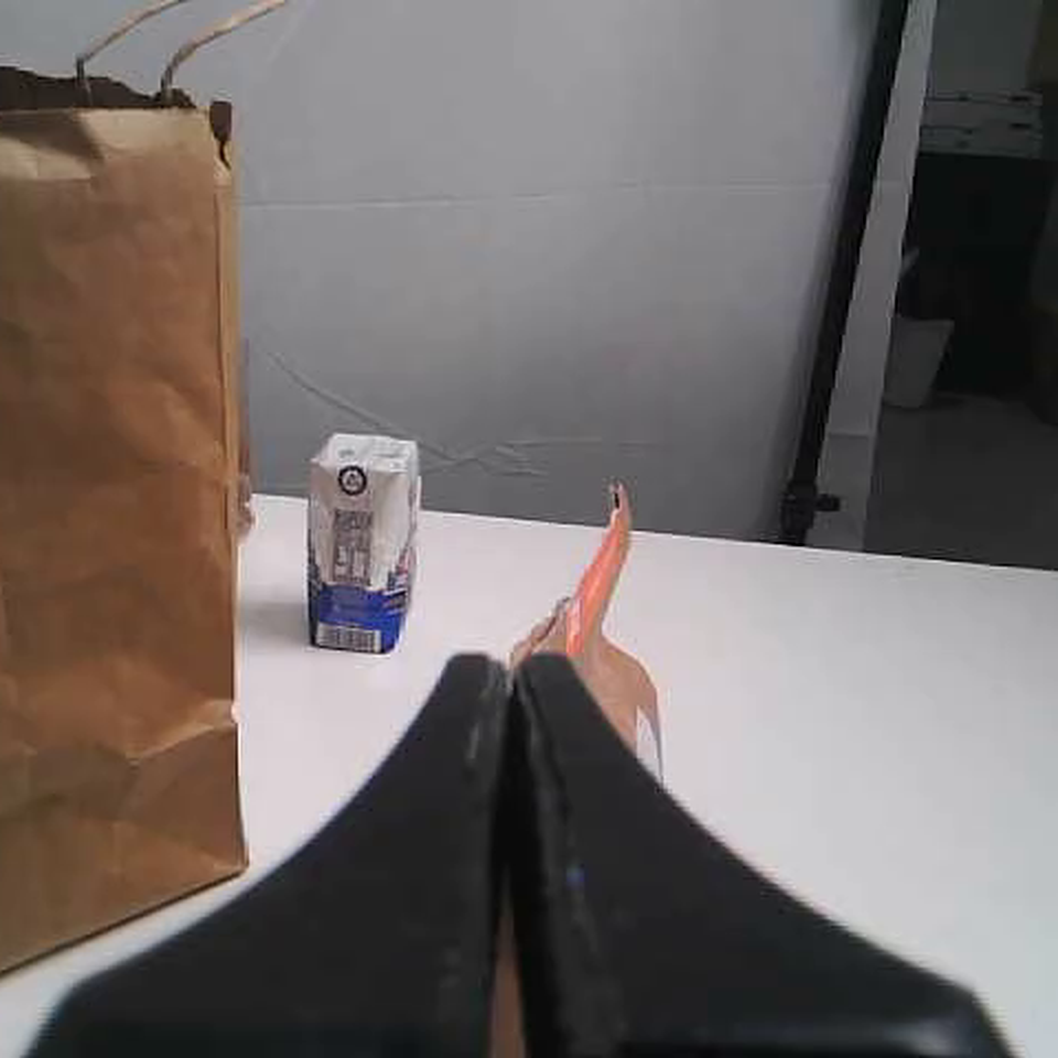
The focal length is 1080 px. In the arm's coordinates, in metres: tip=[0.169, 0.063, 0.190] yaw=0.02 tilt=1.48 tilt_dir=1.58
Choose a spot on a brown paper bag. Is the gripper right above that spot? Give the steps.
Brown paper bag: at (1, 554)
Spot straight below the gripper: below the image
Gap right in the image ~ -0.127 m
Gap up in the image ~ 0.165 m
Image right, in the arm's axes = (cos(yaw), sin(yaw)) = (cos(0.02), sin(0.02)) = (1.000, 0.020)
Image up, in the arm's axes = (-sin(yaw), cos(yaw)) = (-0.020, 1.000)
Move = gap right * image right + gap up * image up = -0.127 * (1.000, 0.020) + 0.165 * (-0.020, 1.000) = (-0.130, 0.162) m
Goal = tip + move = (0.169, 0.063) + (-0.130, 0.162) = (0.039, 0.225) m
Length of the move = sqrt((-0.130)**2 + 0.162**2) = 0.208 m
Lined up (within 0.02 m)? 0.208 >= 0.02, so no
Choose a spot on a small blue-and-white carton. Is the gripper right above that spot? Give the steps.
Small blue-and-white carton: at (360, 545)
Spot straight below the gripper: below the image
Gap right in the image ~ -0.049 m
Gap up in the image ~ 0.354 m
Image right, in the arm's axes = (cos(yaw), sin(yaw)) = (cos(0.02), sin(0.02)) = (1.000, 0.020)
Image up, in the arm's axes = (-sin(yaw), cos(yaw)) = (-0.020, 1.000)
Move = gap right * image right + gap up * image up = -0.049 * (1.000, 0.020) + 0.354 * (-0.020, 1.000) = (-0.056, 0.353) m
Goal = tip + move = (0.169, 0.063) + (-0.056, 0.353) = (0.113, 0.416) m
Length of the move = sqrt((-0.056)**2 + 0.353**2) = 0.357 m
Lined up (within 0.02 m)? 0.357 >= 0.02, so no
